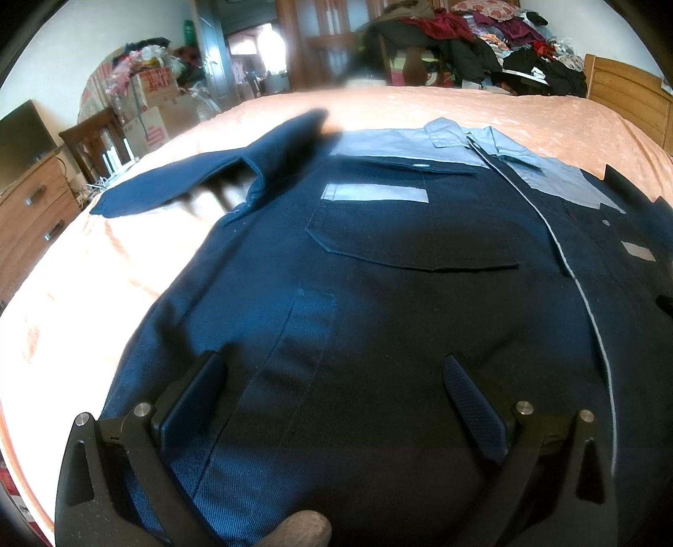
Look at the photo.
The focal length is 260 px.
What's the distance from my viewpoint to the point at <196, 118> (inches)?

54.9

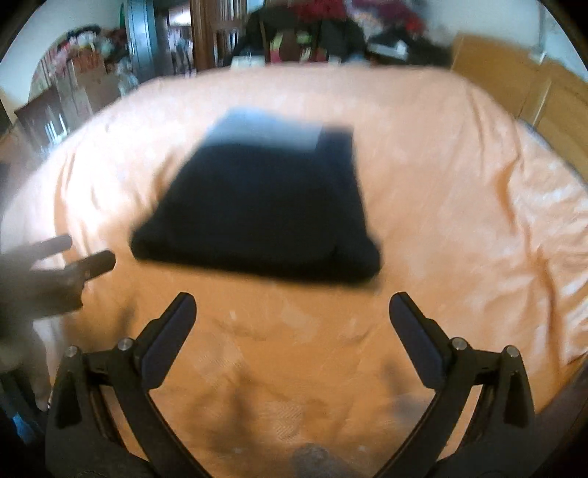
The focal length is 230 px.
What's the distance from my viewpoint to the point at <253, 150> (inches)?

12.3

